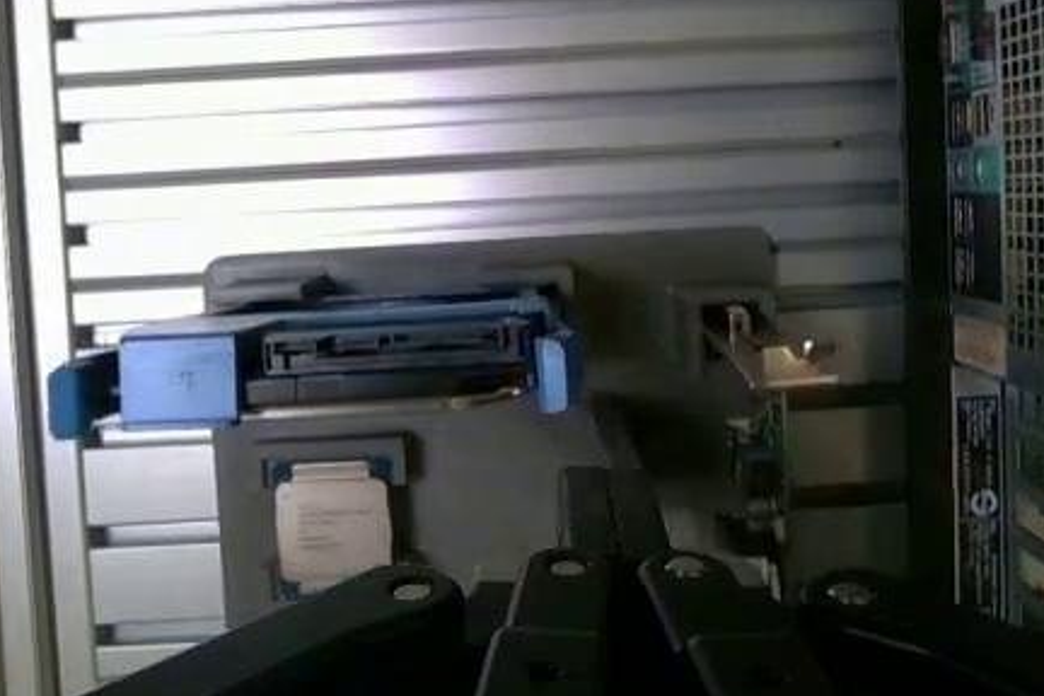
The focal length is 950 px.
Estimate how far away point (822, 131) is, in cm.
36.7
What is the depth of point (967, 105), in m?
0.329
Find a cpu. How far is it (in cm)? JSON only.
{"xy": [332, 515], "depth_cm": 34.8}
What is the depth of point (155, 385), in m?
0.207
